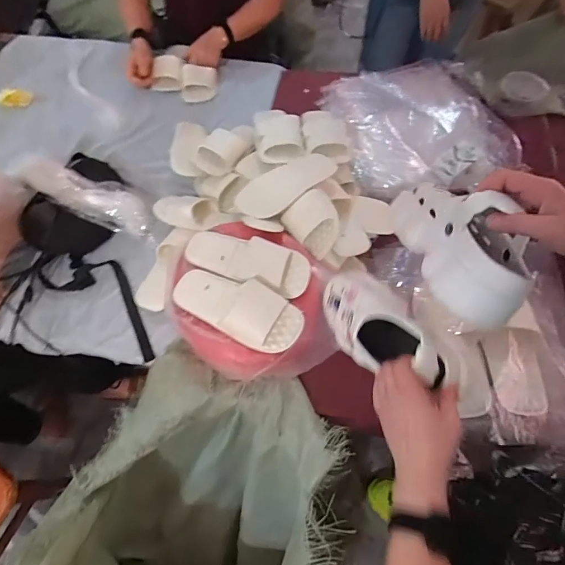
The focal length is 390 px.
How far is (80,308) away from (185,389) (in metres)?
0.295

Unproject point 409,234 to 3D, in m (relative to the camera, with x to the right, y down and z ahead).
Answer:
(0.177, -0.066, 0.544)

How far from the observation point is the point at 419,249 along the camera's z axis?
52.9 centimetres

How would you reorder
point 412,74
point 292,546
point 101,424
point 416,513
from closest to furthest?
point 416,513, point 292,546, point 412,74, point 101,424

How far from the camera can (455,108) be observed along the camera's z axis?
3.475 ft

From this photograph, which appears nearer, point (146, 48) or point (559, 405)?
point (559, 405)

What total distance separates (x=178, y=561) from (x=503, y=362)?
0.921 meters

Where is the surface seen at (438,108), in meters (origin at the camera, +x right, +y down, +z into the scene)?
(0.426, -0.475, 1.064)

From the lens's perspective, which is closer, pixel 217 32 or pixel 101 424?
pixel 217 32

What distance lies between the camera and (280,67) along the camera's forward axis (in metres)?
1.296

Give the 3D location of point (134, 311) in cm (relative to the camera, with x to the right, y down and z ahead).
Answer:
(-31.1, 6.1, 82.0)

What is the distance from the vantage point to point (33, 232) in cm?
84.6

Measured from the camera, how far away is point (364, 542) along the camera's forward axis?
1.252 meters

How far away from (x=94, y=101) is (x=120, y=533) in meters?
1.215

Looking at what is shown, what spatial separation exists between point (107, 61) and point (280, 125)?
682 mm

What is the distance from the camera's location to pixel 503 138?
41.51 inches

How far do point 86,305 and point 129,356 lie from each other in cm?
15.4

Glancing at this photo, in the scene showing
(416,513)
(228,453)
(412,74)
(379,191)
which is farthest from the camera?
(412,74)

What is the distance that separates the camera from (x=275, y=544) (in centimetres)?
87.4

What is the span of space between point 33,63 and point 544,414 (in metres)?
1.635

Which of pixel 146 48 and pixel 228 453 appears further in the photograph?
pixel 146 48

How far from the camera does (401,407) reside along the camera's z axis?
42.9cm

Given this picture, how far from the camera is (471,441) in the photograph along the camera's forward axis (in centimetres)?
70.3
